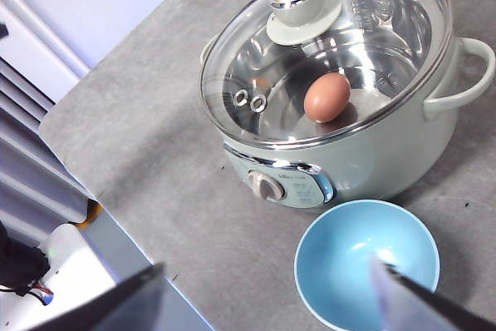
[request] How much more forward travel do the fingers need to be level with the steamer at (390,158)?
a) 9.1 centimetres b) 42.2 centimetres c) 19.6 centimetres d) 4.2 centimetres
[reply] c
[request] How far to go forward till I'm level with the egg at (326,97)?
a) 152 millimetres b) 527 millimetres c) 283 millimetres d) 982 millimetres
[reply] c
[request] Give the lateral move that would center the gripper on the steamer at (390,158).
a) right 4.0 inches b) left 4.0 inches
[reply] a
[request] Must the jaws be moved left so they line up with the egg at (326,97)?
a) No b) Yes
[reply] a
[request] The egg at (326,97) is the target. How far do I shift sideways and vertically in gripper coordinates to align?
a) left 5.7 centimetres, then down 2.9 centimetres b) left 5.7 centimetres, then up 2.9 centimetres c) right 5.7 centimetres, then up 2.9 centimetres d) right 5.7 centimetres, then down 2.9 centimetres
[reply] c
